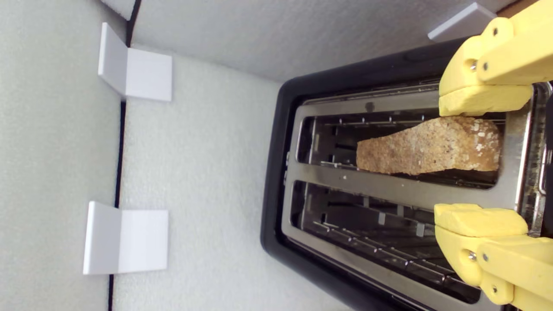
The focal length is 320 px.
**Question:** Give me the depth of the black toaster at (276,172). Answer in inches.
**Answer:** 15.4 in

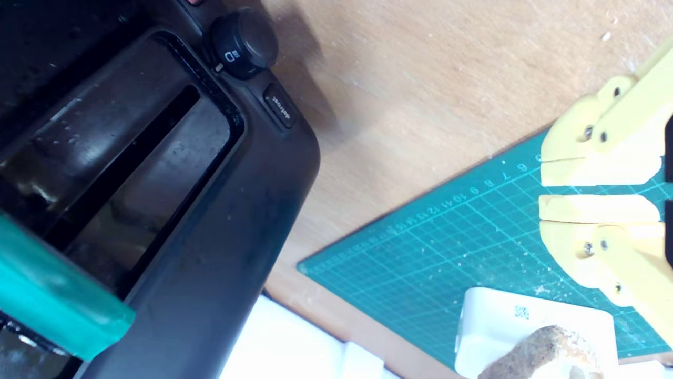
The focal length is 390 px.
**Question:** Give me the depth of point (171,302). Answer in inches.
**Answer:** 6.7 in

